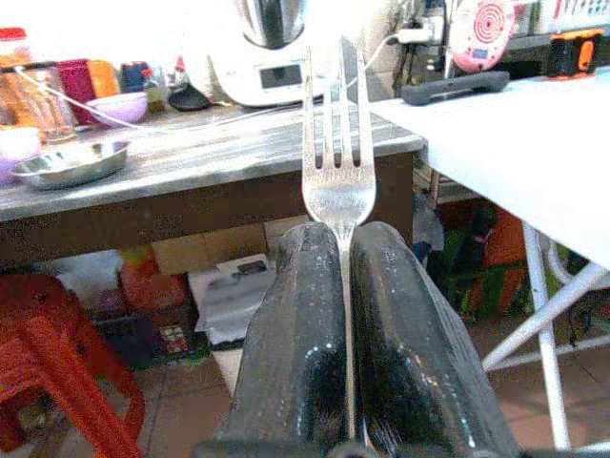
**Say which is more distant from the camera: point 255,149 or point 79,396. Tell me briefly.**
Looks like point 79,396.

**Figure out the depth difference between point 167,267 and the closer point 478,162
No need to be exact. Tell me briefly.**
By about 67 centimetres.

**Could you estimate how far point 383,369 is from the camera? No need to be exact. Answer in a sentence.**
The depth is 6 centimetres.

